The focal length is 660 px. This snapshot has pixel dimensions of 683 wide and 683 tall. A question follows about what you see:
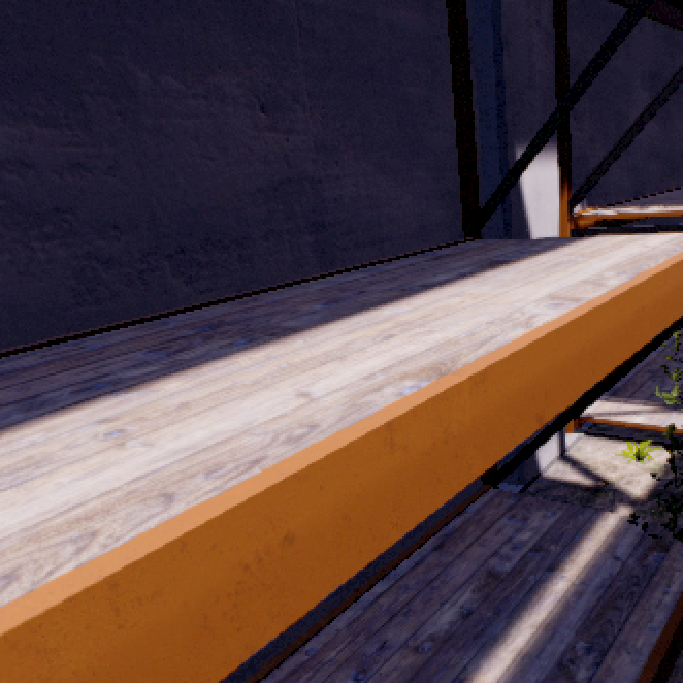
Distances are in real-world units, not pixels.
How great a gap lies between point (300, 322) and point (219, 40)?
63.6 inches

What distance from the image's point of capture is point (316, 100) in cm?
381

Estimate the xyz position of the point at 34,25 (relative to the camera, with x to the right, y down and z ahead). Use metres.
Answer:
(-1.11, -1.15, 2.73)

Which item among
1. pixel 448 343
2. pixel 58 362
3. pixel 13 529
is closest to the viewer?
pixel 13 529

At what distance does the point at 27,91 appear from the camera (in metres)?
2.72

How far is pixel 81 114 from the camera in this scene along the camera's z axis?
2.87 m

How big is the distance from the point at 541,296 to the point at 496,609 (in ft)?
7.24

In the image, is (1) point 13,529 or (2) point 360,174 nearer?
(1) point 13,529

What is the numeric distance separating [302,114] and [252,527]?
3.08 m

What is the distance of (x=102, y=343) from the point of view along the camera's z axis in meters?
2.59

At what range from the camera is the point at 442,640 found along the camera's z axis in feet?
11.7

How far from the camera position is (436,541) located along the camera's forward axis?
182 inches

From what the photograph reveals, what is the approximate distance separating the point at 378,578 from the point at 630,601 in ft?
5.21

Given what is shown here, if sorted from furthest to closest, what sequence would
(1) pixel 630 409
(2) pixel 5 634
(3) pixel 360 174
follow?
(1) pixel 630 409 → (3) pixel 360 174 → (2) pixel 5 634

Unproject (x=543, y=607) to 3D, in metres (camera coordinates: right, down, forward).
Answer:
(1.21, 1.59, 3.69)

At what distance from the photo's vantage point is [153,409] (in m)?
1.65

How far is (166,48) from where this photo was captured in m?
3.13

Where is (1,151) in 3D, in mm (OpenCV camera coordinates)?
(-1210, -672, 2656)

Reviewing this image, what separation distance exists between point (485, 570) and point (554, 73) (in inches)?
159

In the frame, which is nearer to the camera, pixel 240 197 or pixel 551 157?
pixel 240 197

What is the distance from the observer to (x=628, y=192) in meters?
7.63

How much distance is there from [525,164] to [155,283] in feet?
8.71

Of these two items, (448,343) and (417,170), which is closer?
(448,343)
